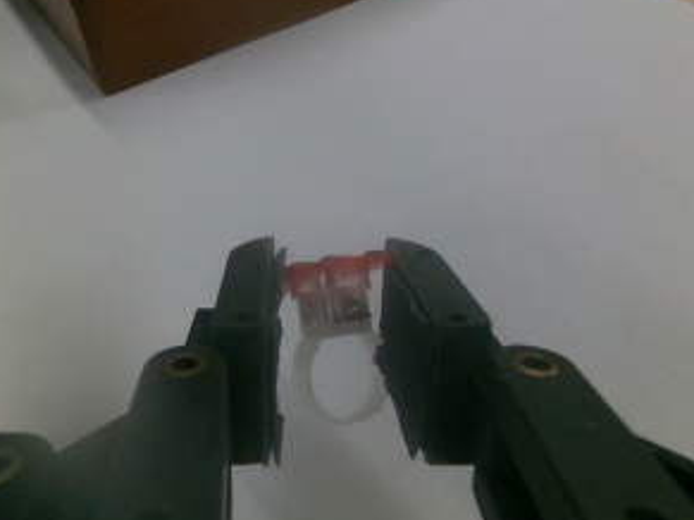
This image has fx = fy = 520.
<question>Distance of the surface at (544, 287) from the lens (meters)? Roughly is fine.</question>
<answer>It's about 0.18 m away.</answer>
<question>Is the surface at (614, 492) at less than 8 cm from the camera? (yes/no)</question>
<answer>Yes</answer>
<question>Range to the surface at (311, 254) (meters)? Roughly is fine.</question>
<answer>About 0.18 m from the camera.</answer>
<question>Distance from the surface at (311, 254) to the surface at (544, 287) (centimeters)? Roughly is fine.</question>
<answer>I get 8 cm.</answer>
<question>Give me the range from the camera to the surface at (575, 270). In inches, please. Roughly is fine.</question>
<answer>Depth: 7 in.</answer>
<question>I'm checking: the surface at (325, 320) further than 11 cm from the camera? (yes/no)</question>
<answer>No</answer>
